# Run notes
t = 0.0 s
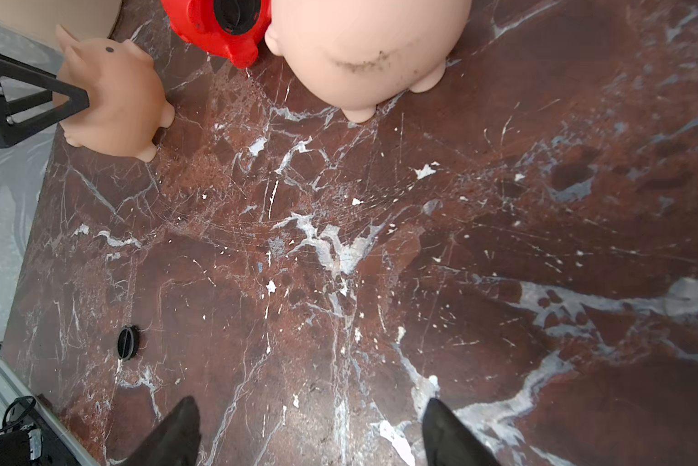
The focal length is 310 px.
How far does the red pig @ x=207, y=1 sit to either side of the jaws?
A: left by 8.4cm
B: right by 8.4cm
A
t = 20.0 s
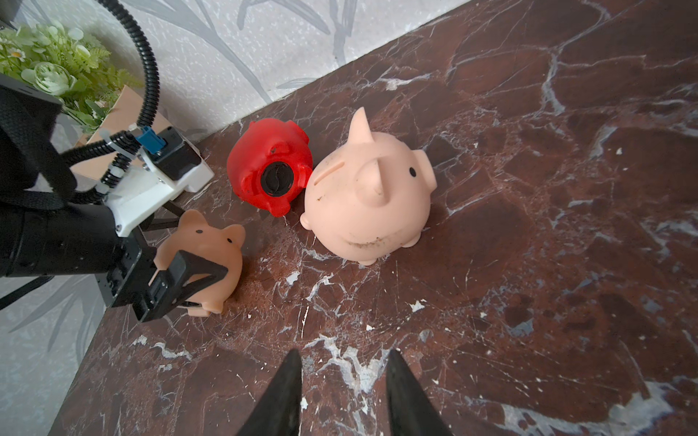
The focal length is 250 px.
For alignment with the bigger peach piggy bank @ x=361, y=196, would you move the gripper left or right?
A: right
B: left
A
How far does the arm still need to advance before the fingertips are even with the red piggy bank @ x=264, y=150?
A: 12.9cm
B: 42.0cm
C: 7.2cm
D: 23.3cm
D
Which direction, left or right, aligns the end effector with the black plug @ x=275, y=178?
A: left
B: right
A
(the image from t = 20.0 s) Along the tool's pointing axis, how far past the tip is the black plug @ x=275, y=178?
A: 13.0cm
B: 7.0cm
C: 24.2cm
C
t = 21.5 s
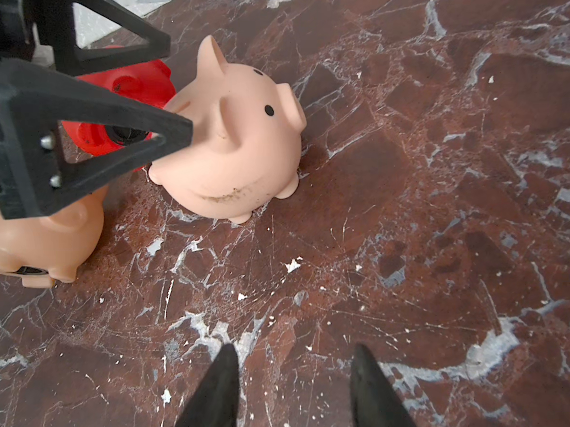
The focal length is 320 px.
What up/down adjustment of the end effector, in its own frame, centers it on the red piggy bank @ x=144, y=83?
Up by 1.8cm.
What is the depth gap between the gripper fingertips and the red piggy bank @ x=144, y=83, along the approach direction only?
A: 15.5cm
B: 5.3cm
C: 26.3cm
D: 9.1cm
C
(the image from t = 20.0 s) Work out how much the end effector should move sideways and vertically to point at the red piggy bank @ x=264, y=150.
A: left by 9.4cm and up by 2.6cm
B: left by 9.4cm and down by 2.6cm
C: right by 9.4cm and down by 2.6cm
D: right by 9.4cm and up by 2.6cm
A
